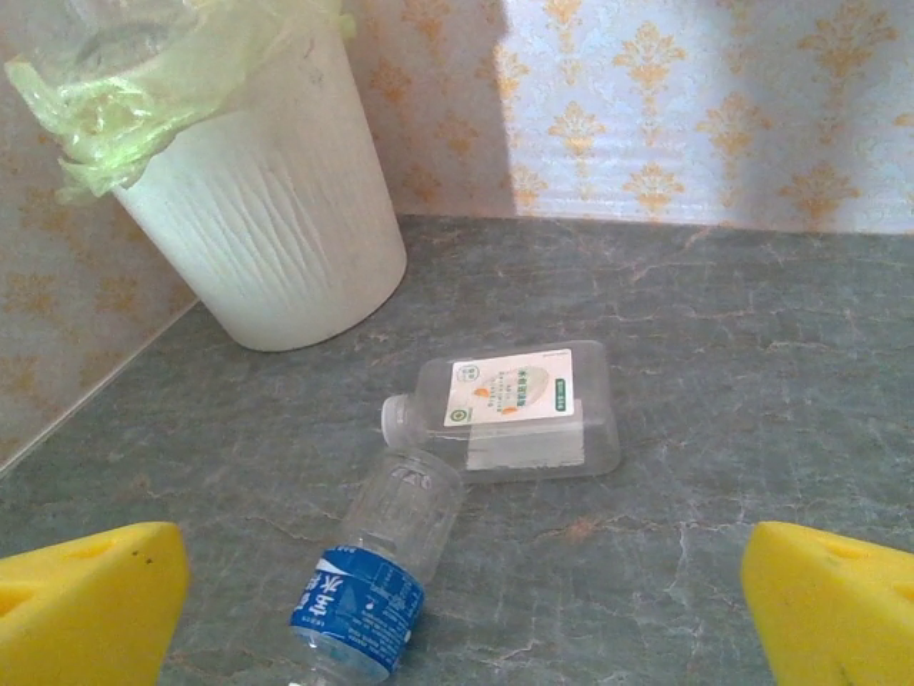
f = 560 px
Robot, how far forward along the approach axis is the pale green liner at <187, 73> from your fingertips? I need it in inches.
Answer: about 13.8 inches
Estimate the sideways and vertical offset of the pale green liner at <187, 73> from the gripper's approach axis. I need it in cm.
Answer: left: 18.8 centimetres, then up: 7.0 centimetres
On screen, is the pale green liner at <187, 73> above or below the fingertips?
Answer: above
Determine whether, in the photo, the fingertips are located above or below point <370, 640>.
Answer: above
